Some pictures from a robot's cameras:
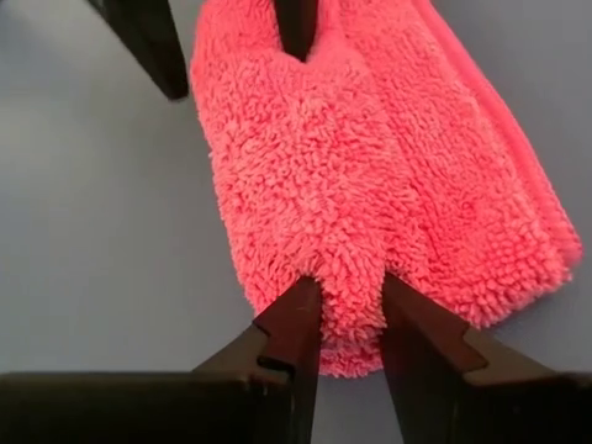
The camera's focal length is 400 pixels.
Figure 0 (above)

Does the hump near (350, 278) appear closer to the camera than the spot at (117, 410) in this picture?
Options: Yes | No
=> No
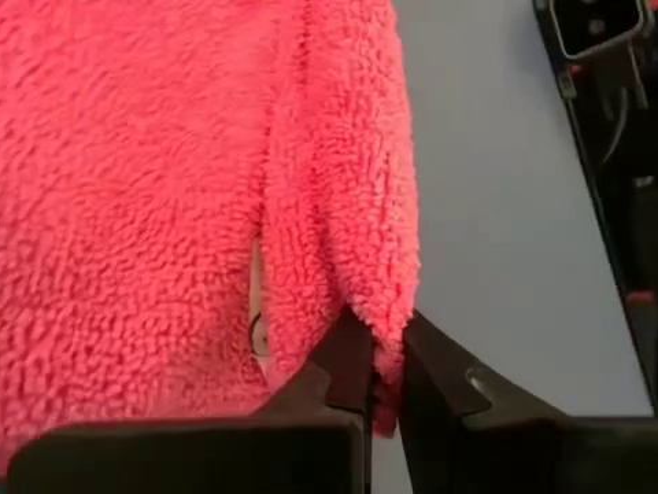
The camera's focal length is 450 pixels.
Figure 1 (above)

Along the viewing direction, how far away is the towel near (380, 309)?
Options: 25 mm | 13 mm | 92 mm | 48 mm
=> 92 mm
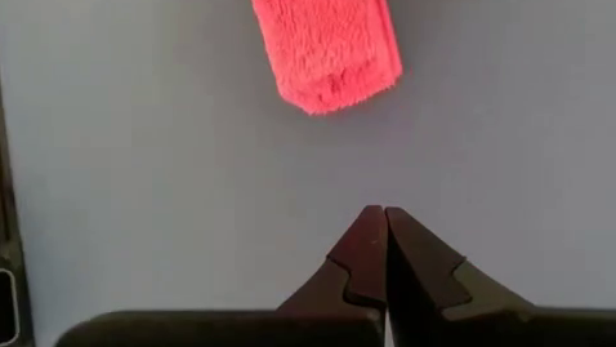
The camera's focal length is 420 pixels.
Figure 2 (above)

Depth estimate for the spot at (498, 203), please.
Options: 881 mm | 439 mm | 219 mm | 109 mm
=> 219 mm
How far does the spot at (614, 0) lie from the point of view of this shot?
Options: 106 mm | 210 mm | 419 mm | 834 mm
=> 210 mm
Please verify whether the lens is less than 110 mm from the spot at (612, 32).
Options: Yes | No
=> No
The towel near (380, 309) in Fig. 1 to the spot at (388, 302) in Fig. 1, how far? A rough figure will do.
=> 2 mm.
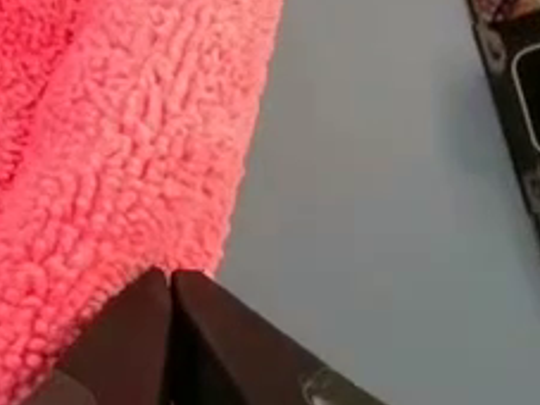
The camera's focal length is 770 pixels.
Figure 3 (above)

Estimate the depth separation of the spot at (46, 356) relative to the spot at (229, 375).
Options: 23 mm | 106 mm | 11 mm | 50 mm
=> 23 mm
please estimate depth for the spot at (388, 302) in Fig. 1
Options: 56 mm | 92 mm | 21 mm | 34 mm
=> 92 mm
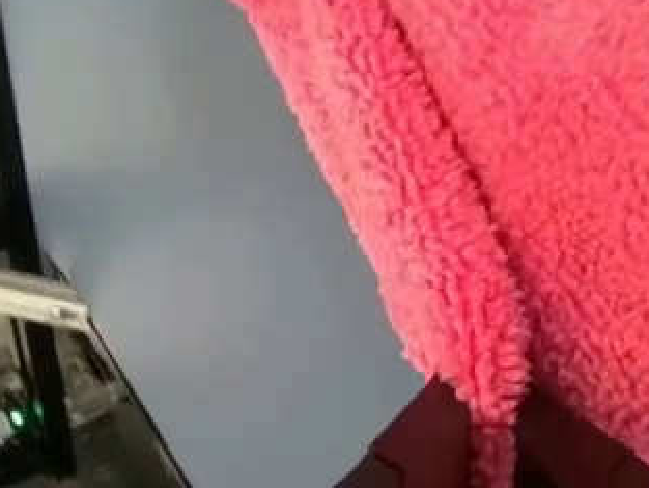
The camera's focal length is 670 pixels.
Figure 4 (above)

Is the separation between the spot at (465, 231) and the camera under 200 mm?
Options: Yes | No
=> Yes
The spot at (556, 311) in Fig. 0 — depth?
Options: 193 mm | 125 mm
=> 125 mm
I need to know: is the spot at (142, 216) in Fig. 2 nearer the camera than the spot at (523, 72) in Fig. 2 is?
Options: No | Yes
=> No
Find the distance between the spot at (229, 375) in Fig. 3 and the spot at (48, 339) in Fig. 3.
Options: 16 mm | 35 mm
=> 35 mm
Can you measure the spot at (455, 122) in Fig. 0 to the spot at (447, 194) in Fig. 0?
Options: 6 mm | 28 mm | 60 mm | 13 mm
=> 28 mm
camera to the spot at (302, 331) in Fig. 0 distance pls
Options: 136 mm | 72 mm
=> 72 mm
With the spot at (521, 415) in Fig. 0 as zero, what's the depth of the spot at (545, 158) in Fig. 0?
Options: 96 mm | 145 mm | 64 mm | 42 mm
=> 96 mm
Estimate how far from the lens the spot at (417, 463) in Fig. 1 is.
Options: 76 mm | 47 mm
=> 76 mm
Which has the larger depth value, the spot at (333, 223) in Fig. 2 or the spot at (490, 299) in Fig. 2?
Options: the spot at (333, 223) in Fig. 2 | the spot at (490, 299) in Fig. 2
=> the spot at (333, 223) in Fig. 2
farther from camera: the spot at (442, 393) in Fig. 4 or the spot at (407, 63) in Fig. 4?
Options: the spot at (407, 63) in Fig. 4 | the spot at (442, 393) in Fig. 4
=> the spot at (407, 63) in Fig. 4
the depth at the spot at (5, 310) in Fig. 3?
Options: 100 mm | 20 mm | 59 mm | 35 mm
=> 100 mm
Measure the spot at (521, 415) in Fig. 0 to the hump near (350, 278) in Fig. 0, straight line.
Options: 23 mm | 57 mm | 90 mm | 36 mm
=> 57 mm
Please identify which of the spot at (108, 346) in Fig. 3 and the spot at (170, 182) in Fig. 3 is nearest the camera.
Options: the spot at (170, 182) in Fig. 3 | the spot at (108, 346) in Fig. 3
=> the spot at (108, 346) in Fig. 3
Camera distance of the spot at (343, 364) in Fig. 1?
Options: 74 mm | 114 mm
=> 74 mm
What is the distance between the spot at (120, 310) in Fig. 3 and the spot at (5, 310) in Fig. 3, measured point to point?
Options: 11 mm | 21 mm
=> 21 mm
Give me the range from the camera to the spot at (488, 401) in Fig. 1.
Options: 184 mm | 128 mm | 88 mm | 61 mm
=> 61 mm
